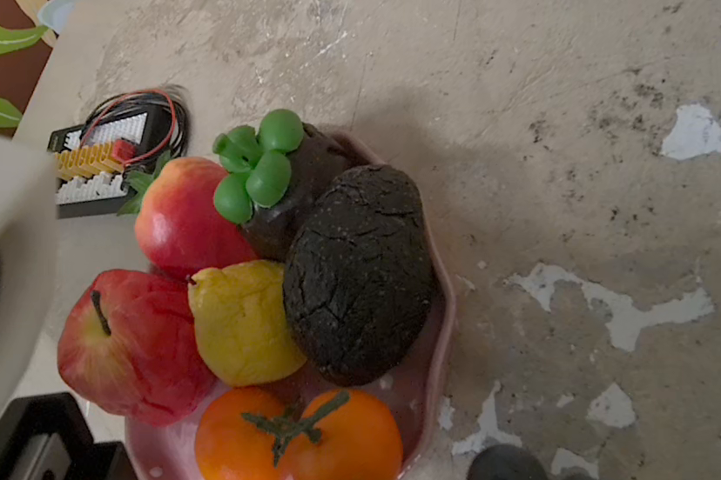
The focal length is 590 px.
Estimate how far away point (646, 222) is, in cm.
21.6
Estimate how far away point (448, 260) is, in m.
0.259
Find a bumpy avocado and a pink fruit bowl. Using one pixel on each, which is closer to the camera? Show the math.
Bumpy avocado: pixel (357, 262), depth ≈ 20.8 cm
Pink fruit bowl: pixel (409, 389), depth ≈ 24.0 cm
Comparison: 20.8 < 24.0
Closer: bumpy avocado
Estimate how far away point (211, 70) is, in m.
0.406
